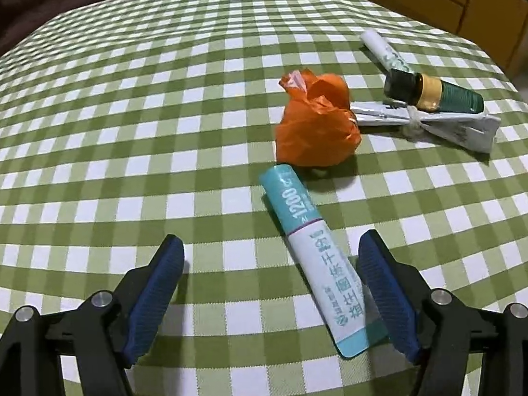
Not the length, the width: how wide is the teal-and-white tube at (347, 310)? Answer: Roughly 1.6cm.
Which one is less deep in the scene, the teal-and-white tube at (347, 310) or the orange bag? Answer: The teal-and-white tube is nearer the lens.
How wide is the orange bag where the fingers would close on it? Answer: Just about 3.2cm.
